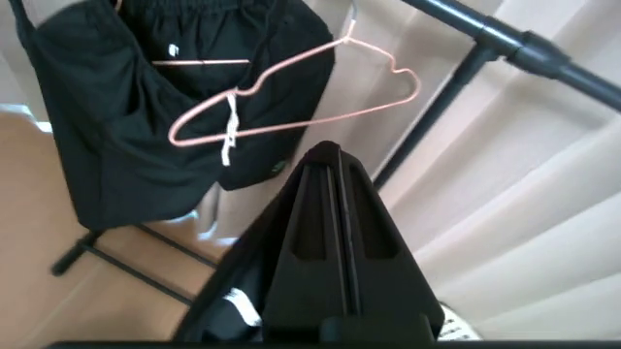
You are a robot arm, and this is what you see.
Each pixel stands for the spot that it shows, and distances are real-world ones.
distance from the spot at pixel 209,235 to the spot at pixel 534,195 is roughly 114.4 centimetres
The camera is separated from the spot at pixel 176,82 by 48.9 centimetres.
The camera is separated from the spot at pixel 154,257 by 122.2 centimetres.
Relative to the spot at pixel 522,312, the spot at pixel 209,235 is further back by 41.5 centimetres.
